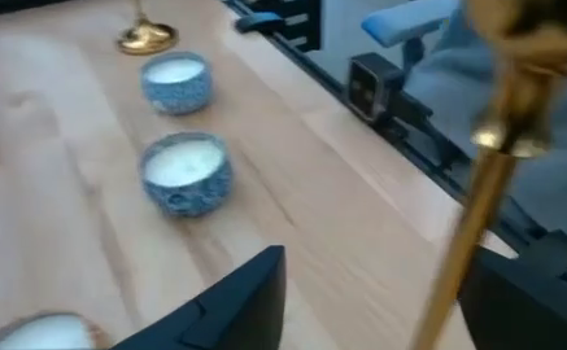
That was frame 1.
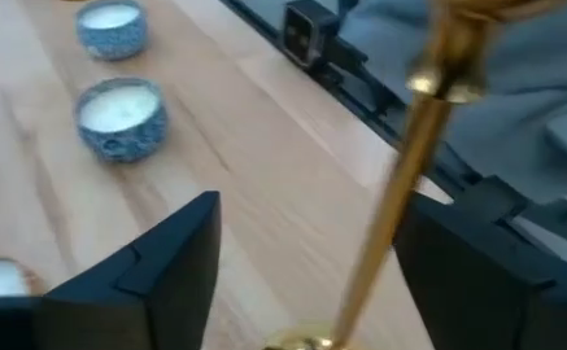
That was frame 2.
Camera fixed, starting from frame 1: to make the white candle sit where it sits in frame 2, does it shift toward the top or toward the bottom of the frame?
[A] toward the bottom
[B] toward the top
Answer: B
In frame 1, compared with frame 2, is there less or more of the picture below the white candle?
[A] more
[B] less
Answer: B
